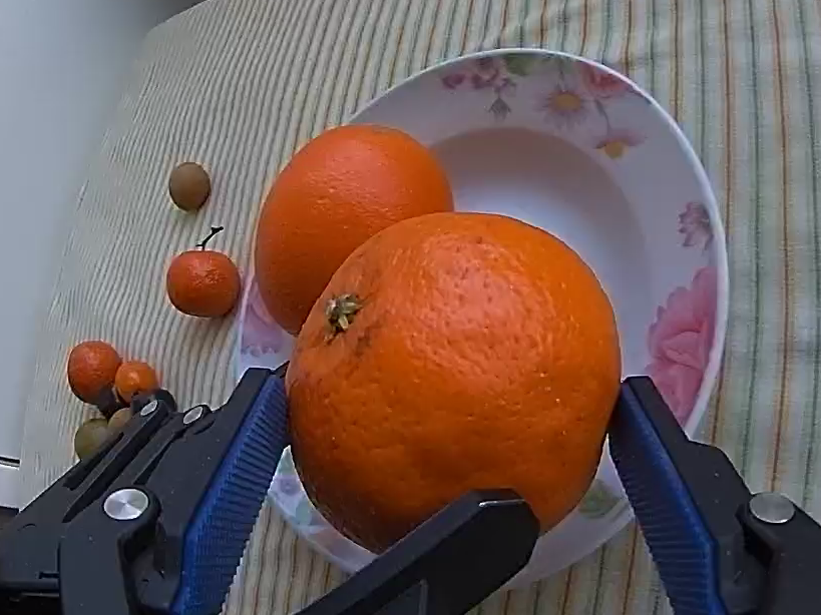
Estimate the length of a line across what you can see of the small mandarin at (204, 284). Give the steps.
True size ≈ 3.3 cm
Edges: (204, 249), (204, 318)
Size in pixels = 318 − 249 = 69 px
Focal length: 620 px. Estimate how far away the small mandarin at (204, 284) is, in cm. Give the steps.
Depth = focal length × true size ÷ size in pixels = 620 × 3.3 ÷ 69 = 29.7 cm
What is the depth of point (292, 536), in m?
0.219
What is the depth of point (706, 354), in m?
0.129
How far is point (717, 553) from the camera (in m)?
0.065
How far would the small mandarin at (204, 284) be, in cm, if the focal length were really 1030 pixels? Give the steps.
Depth = focal length × true size ÷ size in pixels = 1030 × 3.3 ÷ 69 = 49.3 cm
